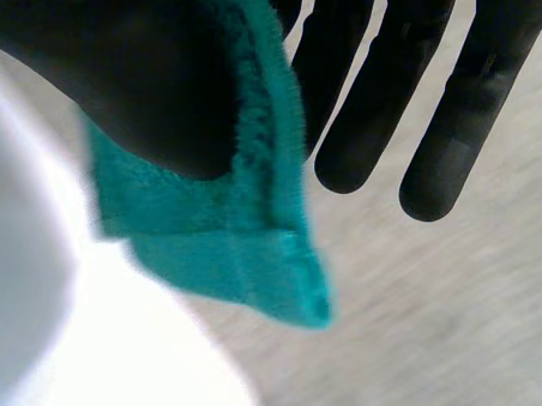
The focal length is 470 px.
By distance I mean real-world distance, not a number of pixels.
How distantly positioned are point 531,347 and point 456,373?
10.5 cm

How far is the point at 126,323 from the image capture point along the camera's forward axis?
0.49m

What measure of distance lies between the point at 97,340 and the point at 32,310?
0.07 m

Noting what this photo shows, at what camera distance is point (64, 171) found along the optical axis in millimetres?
584

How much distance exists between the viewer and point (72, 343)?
402 mm

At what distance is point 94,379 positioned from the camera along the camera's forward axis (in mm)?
396

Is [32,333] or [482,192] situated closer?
[32,333]

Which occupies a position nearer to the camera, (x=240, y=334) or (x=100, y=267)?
(x=100, y=267)

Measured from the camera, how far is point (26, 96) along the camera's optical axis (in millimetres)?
582

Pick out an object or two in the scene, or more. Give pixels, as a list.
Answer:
- towel (228, 247)

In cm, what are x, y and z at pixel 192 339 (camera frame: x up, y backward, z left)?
(-17.5, -60.5, 10.0)

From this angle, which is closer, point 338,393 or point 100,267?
point 100,267

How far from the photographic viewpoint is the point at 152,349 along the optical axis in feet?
1.67

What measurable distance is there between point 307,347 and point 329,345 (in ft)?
0.10

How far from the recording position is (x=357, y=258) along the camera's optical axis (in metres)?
0.60

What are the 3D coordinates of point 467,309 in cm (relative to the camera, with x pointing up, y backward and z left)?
(-14.0, -61.1, -25.7)

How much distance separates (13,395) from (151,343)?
0.20 metres

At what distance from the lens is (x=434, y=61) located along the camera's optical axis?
55.5cm
